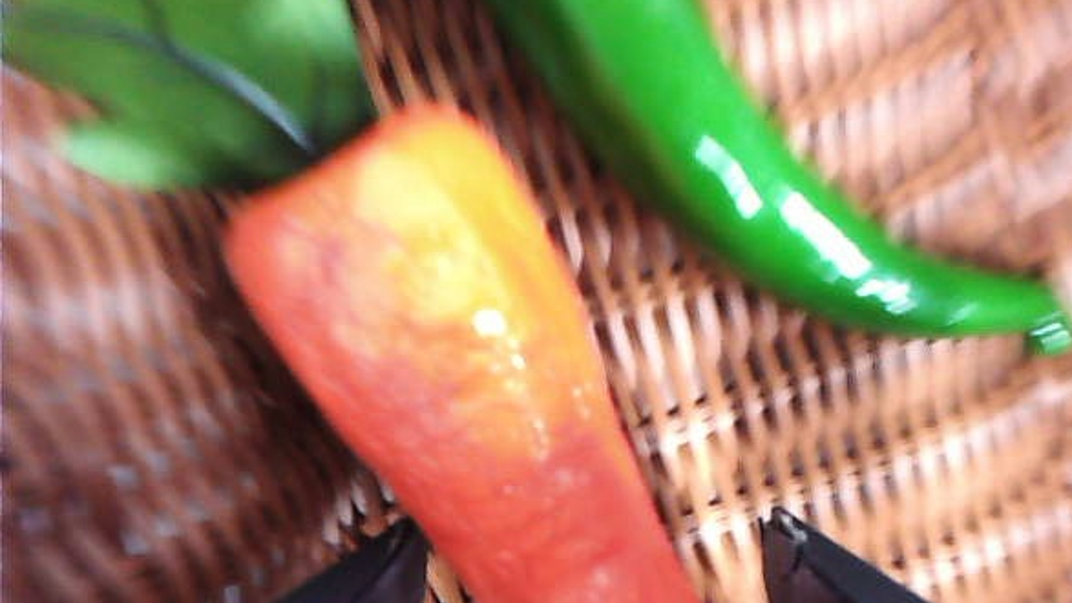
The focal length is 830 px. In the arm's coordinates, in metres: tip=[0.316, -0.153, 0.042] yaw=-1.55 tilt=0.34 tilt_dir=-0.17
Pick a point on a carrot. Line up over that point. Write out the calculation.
Carrot: at (495, 461)
Going straight down, the gripper lands at: (590, 510)
Error right in the picture ≈ -0.015 m
Error up in the picture ≈ 0.014 m
Picture right, in the arm's axes = (cos(yaw), sin(yaw)) = (cos(-1.55), sin(-1.55)) = (0.021, -1.000)
Picture up, in the arm's axes = (-sin(yaw), cos(yaw)) = (1.000, 0.021)
Move = error right · picture right + error up · picture up = -0.015 · (0.021, -1.000) + 0.014 · (1.000, 0.021) = (0.014, 0.015) m
Goal = tip + move = (0.316, -0.153) + (0.014, 0.015) = (0.330, -0.138) m
Distance to move = √(0.014² + 0.015²) = 0.021 m
Lined up already (within 0.02 m)? 0.021 ≥ 0.02, so no
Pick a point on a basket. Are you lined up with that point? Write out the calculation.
Basket: at (877, 426)
Going straight down, the gripper lands at: (590, 510)
Error right in the picture ≈ 0.055 m
Error up in the picture ≈ 0.015 m
Picture right, in the arm's axes = (cos(yaw), sin(yaw)) = (cos(-1.55), sin(-1.55)) = (0.021, -1.000)
Picture up, in the arm's axes = (-sin(yaw), cos(yaw)) = (1.000, 0.021)
Move = error right · picture right + error up · picture up = 0.055 · (0.021, -1.000) + 0.015 · (1.000, 0.021) = (0.016, -0.055) m
Goal = tip + move = (0.316, -0.153) + (0.016, -0.055) = (0.332, -0.208) m
Distance to move = √(0.016² + (-0.055)²) = 0.057 m
Lined up (within 0.02 m)? 0.057 ≥ 0.02, so no
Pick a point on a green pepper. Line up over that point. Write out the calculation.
Green pepper: at (731, 170)
Going straight down, the gripper lands at: (590, 510)
Error right in the picture ≈ 0.021 m
Error up in the picture ≈ 0.057 m
Picture right, in the arm's axes = (cos(yaw), sin(yaw)) = (cos(-1.55), sin(-1.55)) = (0.021, -1.000)
Picture up, in the arm's axes = (-sin(yaw), cos(yaw)) = (1.000, 0.021)
Move = error right · picture right + error up · picture up = 0.021 · (0.021, -1.000) + 0.057 · (1.000, 0.021) = (0.057, -0.020) m
Goal = tip + move = (0.316, -0.153) + (0.057, -0.020) = (0.373, -0.173) m
Distance to move = √(0.057² + (-0.020)²) = 0.060 m
Lined up already (within 0.02 m)? 0.060 ≥ 0.02, so no
